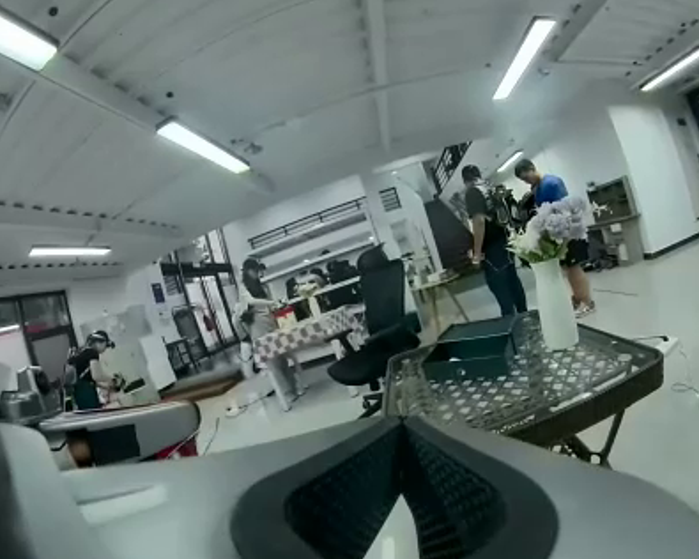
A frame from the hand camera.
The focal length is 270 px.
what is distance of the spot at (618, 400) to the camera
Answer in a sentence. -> I'd estimate 0.31 m.
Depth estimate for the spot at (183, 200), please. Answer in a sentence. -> It's 3.76 m away.
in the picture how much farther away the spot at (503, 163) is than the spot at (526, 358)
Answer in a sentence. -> The spot at (503, 163) is 4.13 m farther back.
